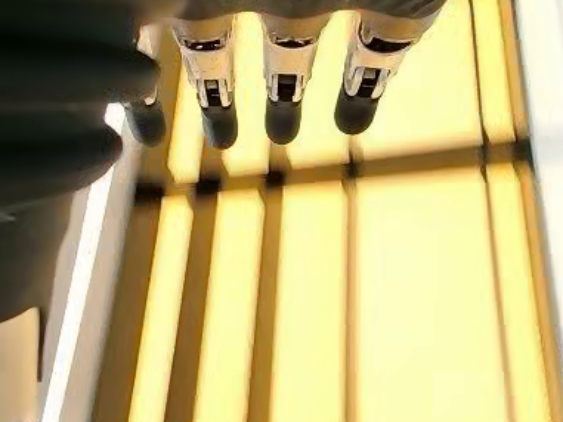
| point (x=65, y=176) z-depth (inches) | 2 |
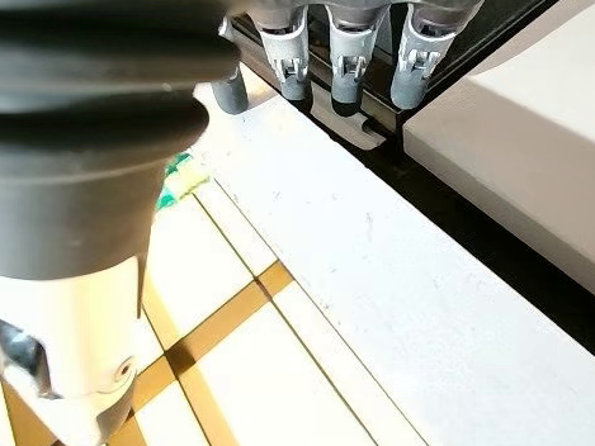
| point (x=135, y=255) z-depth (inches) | 3 |
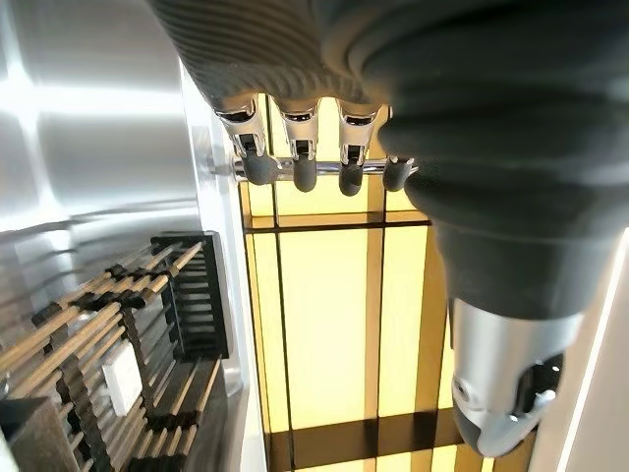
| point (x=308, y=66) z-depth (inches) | 3 |
